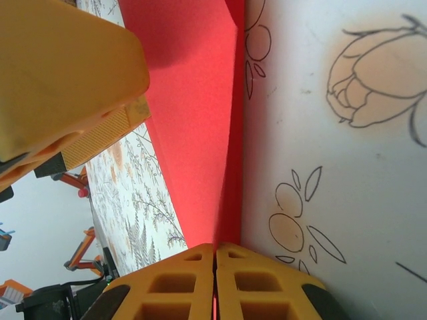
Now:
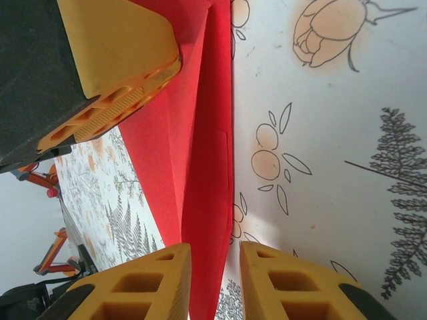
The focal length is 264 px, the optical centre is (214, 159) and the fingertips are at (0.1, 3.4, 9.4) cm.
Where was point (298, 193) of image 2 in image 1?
[327, 279]
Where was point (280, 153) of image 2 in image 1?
[305, 224]
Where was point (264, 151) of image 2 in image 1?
[284, 215]
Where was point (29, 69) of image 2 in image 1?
out of view
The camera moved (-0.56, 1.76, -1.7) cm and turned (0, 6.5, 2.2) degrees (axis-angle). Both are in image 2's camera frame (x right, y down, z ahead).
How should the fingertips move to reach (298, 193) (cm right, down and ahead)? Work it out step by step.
Same point in image 1: (327, 279)
Lens distortion: small
Corrected for the turn = (327, 279) rotated by (0, -6.5, -2.2) degrees = (297, 270)
Shift in y = 270 − 193 = 77 px
Pixels from centre = 270 − 159 = 111 px
Depth = (focal length × move down − pixels from centre × move ahead) ÷ shift = (264 × 1.76 − 111 × (-1.7)) ÷ 77 = (464.64 − (-188.7)) ÷ 77 = 653.34 ÷ 77 = 8.5 cm
Right of the camera = (x − centre x) × depth ÷ focal length = (298 − 214) × 8.5 ÷ 264 = 2.7 cm
Down from the camera = (y − centre y) × depth ÷ focal length = (193 − 159) × 8.5 ÷ 264 = 1.1 cm
Offset = (right, down, depth) − fingertips = (2.7, 1.1, 8.5) − (0.1, 3.4, 9.4) = (2.6, -2.3, -0.9) cm
Between the fingers? no
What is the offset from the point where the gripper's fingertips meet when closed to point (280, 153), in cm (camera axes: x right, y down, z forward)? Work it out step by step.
Same point in image 1: (305, 224)
Lens distortion: small
Corrected for the turn = (305, 224) rotated by (0, -6.5, -2.2) degrees = (275, 219)
Shift in y = 219 − 153 = 66 px
Pixels from centre = 219 − 159 = 60 px
Depth = (focal length × move down − pixels from centre × move ahead) ÷ shift = (264 × 1.76 − 60 × (-1.7)) ÷ 66 = (464.64 − (-102)) ÷ 66 = 566.64 ÷ 66 = 8.6 cm
Right of the camera = (x − centre x) × depth ÷ focal length = (280 − 214) × 8.6 ÷ 264 = 2.1 cm
Down from the camera = (y − centre y) × depth ÷ focal length = (153 − 159) × 8.6 ÷ 264 = -0.2 cm
Offset = (right, down, depth) − fingertips = (2.1, -0.2, 8.6) − (0.1, 3.4, 9.4) = (2.0, -3.6, -0.8) cm
Between the fingers? no
